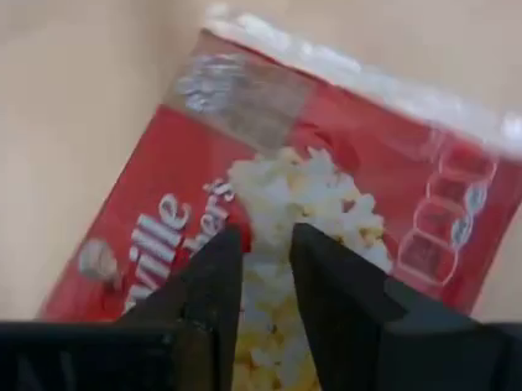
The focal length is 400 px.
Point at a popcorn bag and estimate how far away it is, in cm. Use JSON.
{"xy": [292, 137], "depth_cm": 11.9}
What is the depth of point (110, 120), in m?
0.143
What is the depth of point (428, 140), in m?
0.112
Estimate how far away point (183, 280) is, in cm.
7.2
